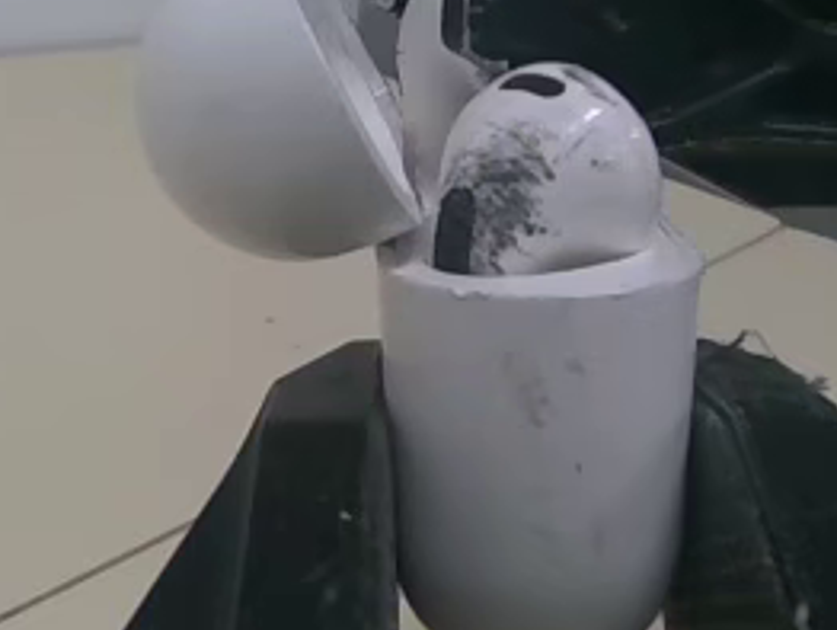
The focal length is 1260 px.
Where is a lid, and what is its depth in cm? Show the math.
Pixel: (260, 97)
Opposite edges: (162, 180), (365, 58)
Span in pixels = √((365 − 162)² + (180 − 58)²) = 237 px
True span ≈ 1.5 cm
Depth = focal length × true span ÷ span in pixels = 1260 × 1.5 ÷ 237 = 8.0 cm
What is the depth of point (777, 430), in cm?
7.6
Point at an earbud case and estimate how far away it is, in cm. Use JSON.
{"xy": [528, 471], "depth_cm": 7.3}
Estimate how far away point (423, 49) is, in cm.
8.7
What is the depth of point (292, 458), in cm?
7.5
